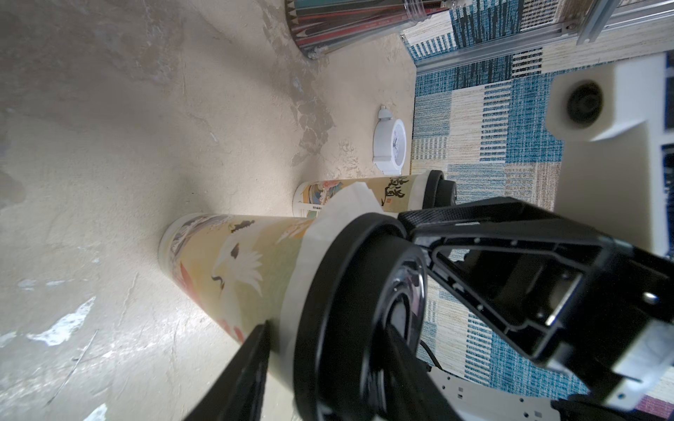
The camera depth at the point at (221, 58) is 21 cm.
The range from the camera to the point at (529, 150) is 63 cm.
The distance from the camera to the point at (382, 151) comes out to 48 cm.
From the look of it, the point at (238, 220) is 15 cm from the camera.
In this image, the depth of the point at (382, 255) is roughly 9 cm.
